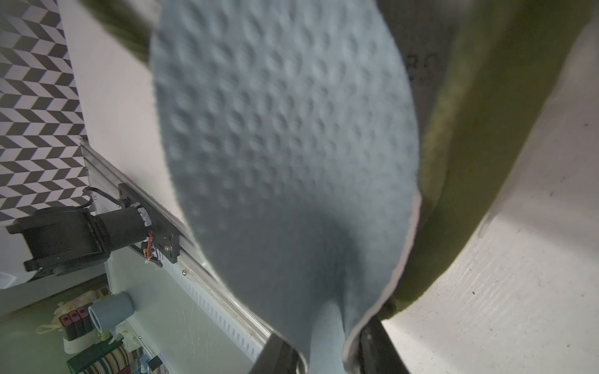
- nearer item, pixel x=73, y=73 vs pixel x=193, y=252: pixel x=193, y=252
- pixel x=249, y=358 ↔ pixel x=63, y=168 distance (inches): 24
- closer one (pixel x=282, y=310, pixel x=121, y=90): pixel x=282, y=310
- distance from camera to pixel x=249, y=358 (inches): 13
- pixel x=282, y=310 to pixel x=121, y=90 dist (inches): 16
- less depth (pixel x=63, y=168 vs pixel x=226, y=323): pixel x=226, y=323
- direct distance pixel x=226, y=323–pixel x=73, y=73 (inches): 21
